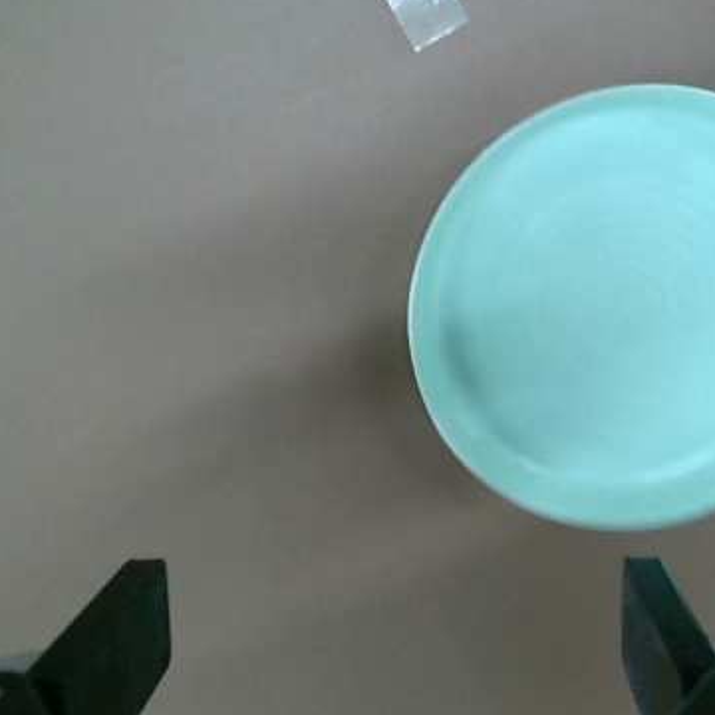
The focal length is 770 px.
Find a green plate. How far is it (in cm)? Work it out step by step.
Location: (640, 296)
Edge pixels: (637, 86), (637, 527)
Span in the image = 527 - 86 = 441 px
Actual span: about 18.6 cm
Depth = focal length * actual span / span in the image = 770 * 18.6 / 441 = 32.5 cm
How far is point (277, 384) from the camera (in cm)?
32.1
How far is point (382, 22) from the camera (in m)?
0.287
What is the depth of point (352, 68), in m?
0.291
